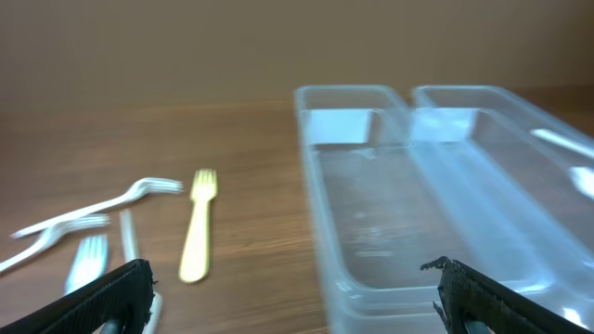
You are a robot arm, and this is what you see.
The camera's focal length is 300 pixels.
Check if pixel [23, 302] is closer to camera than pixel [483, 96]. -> Yes
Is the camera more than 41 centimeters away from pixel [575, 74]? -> Yes
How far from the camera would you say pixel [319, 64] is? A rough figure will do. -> The depth of pixel [319, 64] is 59 centimeters.
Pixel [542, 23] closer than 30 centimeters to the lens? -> No
